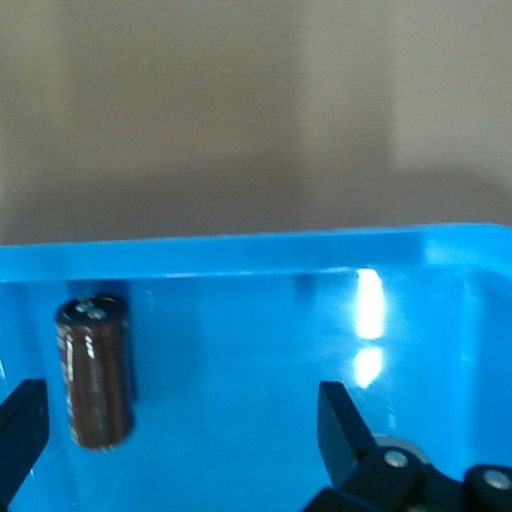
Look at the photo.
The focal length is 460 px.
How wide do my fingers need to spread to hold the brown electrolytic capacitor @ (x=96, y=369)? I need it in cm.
2.6 cm
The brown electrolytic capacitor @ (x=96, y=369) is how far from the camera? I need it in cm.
18.4 cm
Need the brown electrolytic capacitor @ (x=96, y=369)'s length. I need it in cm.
6.5 cm
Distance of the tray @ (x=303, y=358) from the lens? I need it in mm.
192 mm
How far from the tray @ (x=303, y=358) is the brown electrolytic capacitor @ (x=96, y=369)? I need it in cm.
8.5 cm
